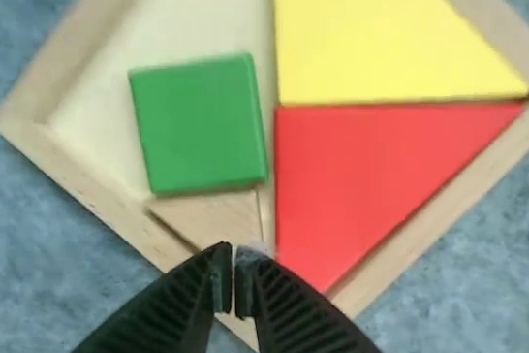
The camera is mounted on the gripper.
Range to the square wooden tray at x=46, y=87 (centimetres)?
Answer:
12.7cm
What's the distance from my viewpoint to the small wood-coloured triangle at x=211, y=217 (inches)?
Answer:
5.4in
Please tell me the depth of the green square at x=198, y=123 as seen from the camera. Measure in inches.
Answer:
4.9in
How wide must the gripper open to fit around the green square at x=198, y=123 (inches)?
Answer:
1.4in
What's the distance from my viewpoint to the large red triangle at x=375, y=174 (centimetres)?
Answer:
12.5cm
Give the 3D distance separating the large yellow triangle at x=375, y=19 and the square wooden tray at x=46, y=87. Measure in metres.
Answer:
0.094m
